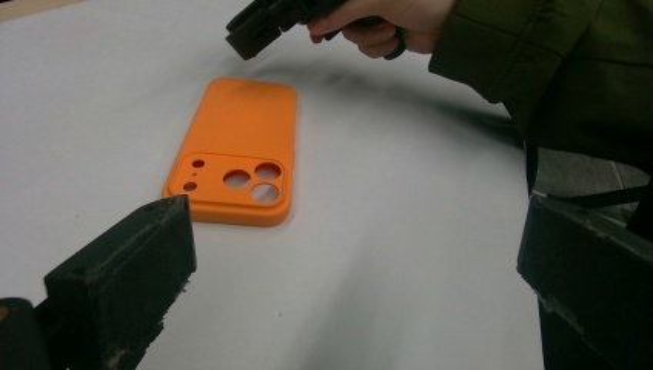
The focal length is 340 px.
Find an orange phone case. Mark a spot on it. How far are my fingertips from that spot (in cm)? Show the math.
Where the fingertips would meet: at (355, 207), depth ≈ 11.4 cm
Orange phone case: at (231, 168), depth ≈ 21.5 cm
Forward = object depth − fingertip depth = 21.5 − 11.4 = 10.1 cm
Right of the fingertips ≈ -7.0 cm
Down from the fingertips ≈ -1.8 cm
Total distance = √(forward² + right² + down²) = √(10.1² + (-7.0)² + (-1.8)²) = 12.4 cm
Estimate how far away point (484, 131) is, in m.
0.317
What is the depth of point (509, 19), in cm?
24.1
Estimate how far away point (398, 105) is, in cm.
32.6
